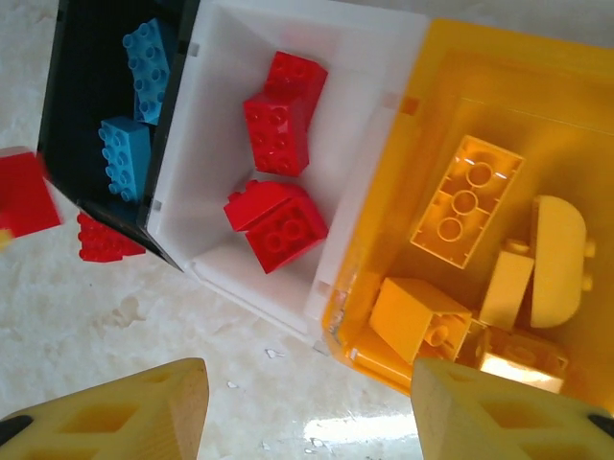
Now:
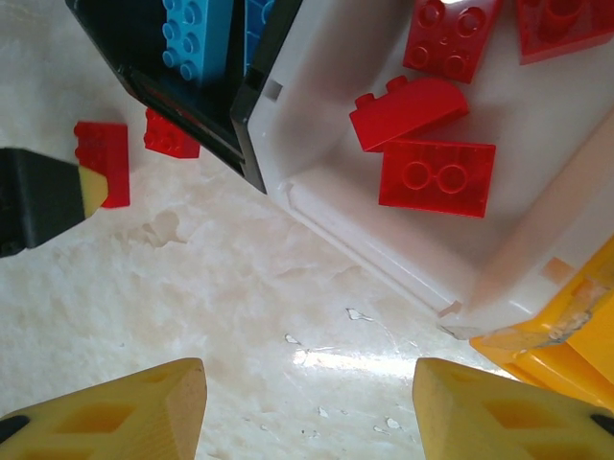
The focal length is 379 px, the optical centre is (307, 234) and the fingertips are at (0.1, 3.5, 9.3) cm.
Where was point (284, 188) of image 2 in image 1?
[190, 266]
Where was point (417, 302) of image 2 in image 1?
[295, 332]
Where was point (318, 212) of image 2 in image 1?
[216, 278]
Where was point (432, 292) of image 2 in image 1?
[296, 323]
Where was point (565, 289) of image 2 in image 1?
[329, 299]
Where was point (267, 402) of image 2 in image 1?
[223, 446]
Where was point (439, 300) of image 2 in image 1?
[302, 327]
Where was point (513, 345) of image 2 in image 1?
[335, 346]
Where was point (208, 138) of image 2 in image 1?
[141, 238]
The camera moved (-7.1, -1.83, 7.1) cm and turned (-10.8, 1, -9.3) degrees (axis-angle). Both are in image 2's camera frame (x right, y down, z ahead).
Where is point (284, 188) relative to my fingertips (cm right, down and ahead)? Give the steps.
In image 1: (190, 266)
Lens distortion: small
Corrected for the turn = (190, 266) rotated by (10.8, -1, 9.3) degrees = (184, 174)
Disparity in x = 184 - 284 = -100 px
Pixels from centre = 184 - 307 = -123 px
Depth = (focal length * move right - pixels from centre * move ahead) / disparity = (379 * (-7.1) - (-123) * 7.1) / (-100) = (-2690.9 - (-873.3)) / (-100) = -1817.6 / (-100) = 18.2 cm
Right of the camera = (x - centre x) * depth / focal length = (284 - 307) * 18.2 / 379 = -1.1 cm
Down from the camera = (y - centre y) * depth / focal length = (188 - 234) * 18.2 / 379 = -2.2 cm
Offset = (right, down, depth) - fingertips = (-1.1, -2.2, 18.2) - (0.1, 3.5, 9.3) = (-1.2, -5.7, 8.9) cm
Between the fingers? no
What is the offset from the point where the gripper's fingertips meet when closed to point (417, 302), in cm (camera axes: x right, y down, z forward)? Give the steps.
In image 1: (295, 332)
Lens distortion: small
Corrected for the turn = (295, 332) rotated by (10.8, -1, 9.3) degrees = (279, 255)
Disparity in x = 279 - 417 = -138 px
Pixels from centre = 279 - 307 = -28 px
Depth = (focal length * move right - pixels from centre * move ahead) / disparity = (379 * (-7.1) - (-28) * 7.1) / (-138) = (-2690.9 - (-198.8)) / (-138) = -2492.1 / (-138) = 18.1 cm
Right of the camera = (x - centre x) * depth / focal length = (417 - 307) * 18.1 / 379 = 5.3 cm
Down from the camera = (y - centre y) * depth / focal length = (302 - 234) * 18.1 / 379 = 3.2 cm
Offset = (right, down, depth) - fingertips = (5.3, 3.2, 18.1) - (0.1, 3.5, 9.3) = (5.2, -0.3, 8.8) cm
Between the fingers? no
